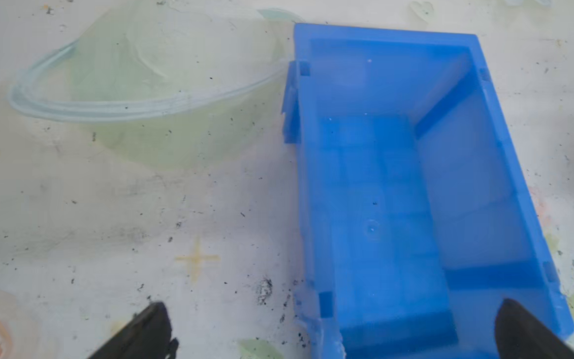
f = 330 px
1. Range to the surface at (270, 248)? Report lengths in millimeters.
The camera sees the surface at (270, 248) at a depth of 293 millimetres.
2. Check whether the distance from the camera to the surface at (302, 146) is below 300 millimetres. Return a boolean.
true
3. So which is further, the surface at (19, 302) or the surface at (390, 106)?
Looking at the surface at (19, 302) and the surface at (390, 106), the one further back is the surface at (390, 106).
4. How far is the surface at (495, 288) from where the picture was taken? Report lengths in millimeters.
The camera sees the surface at (495, 288) at a depth of 232 millimetres.
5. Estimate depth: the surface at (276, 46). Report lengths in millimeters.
The estimated depth of the surface at (276, 46) from the camera is 350 millimetres.
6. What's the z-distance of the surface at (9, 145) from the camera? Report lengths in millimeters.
The surface at (9, 145) appears at a camera distance of 301 millimetres.
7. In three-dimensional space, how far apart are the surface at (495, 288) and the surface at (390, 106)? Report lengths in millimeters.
Measured point to point, the surface at (495, 288) and the surface at (390, 106) are 174 millimetres apart.
